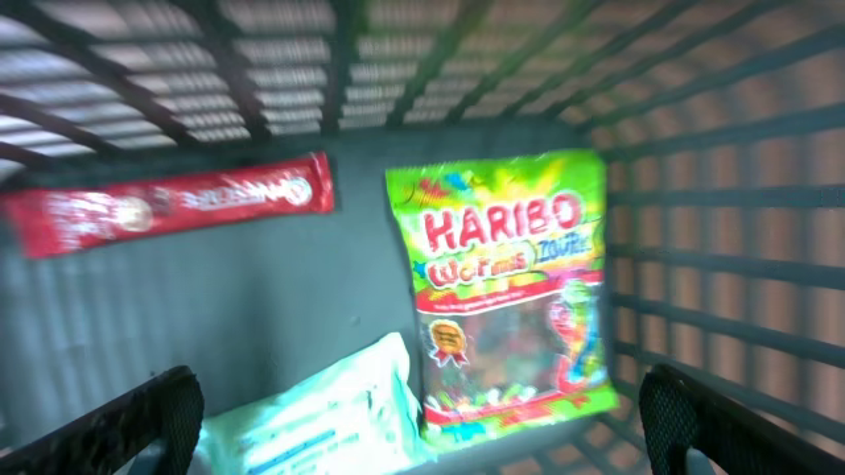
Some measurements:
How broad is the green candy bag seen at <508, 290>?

Probably around 12.5 cm.

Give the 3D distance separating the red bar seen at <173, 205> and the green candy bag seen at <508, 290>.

About 19.4 cm, straight-line.

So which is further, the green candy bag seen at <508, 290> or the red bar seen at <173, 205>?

It's the green candy bag.

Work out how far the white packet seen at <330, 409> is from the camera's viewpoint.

24.8 cm, roughly.

